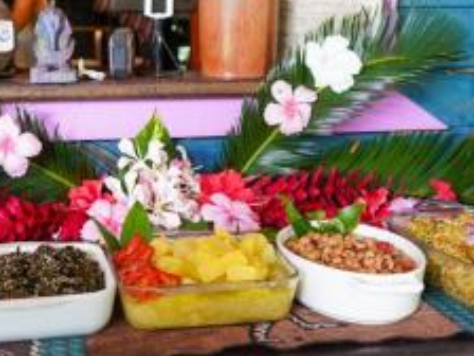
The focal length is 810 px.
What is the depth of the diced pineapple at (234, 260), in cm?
130.8
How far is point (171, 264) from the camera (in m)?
1.316
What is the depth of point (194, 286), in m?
1.278
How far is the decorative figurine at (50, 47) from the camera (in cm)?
199.4
